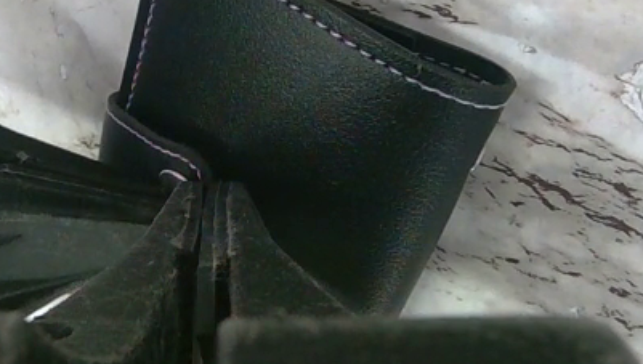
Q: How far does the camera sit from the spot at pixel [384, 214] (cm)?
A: 13.2
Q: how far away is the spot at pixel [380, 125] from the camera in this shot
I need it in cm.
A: 12.4
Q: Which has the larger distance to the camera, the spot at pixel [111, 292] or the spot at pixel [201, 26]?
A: spot at pixel [201, 26]
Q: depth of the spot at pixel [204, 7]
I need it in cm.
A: 13.2
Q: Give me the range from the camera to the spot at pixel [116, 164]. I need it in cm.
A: 15.6
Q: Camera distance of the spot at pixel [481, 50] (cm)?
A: 12.8
